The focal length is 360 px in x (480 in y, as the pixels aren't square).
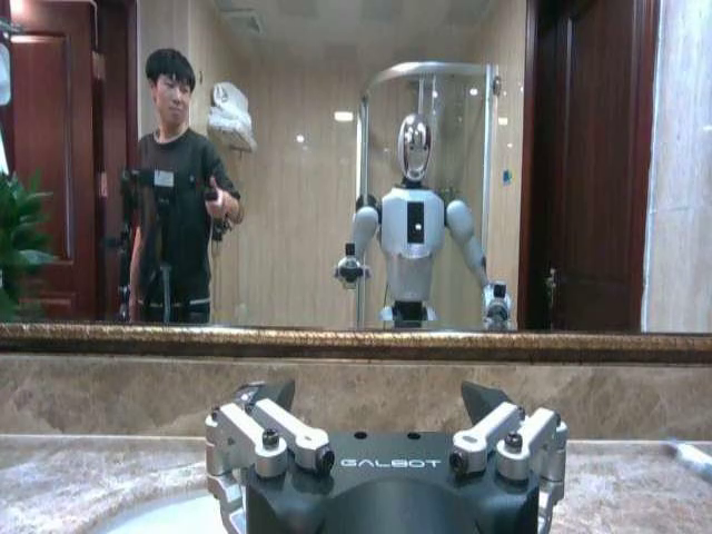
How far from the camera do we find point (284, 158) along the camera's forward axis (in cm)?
301.1

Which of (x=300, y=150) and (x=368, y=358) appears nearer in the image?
(x=368, y=358)

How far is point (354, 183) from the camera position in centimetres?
298.7

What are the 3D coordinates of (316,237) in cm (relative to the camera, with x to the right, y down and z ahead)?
(-37.5, -22.1, 295.3)

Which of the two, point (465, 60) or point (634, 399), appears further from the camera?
point (465, 60)

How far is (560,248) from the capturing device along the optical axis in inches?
71.20

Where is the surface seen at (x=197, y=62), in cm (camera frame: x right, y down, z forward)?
(-101.6, -97.3, 220.3)

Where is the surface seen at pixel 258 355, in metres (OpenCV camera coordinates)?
(-0.156, 0.092, 0.543)

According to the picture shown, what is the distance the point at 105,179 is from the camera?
1.962 meters

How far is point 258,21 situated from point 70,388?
2788 mm

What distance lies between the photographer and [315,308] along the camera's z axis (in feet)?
9.276

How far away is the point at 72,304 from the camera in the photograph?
6.250 ft

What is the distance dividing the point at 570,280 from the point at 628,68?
0.708 meters

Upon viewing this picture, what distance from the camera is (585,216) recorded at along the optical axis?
1.635m

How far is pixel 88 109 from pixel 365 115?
1.859 metres

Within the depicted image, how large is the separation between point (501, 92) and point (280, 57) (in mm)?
1767

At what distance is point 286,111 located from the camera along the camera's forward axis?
3.012m

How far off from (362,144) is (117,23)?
1721 millimetres

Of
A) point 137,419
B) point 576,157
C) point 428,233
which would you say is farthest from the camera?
point 576,157

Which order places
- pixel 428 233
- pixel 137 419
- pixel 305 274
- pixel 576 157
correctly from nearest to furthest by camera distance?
1. pixel 137 419
2. pixel 428 233
3. pixel 576 157
4. pixel 305 274

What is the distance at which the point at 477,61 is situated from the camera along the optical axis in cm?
275.7

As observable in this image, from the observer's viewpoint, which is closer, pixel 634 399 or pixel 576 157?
pixel 634 399

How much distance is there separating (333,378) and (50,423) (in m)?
0.381
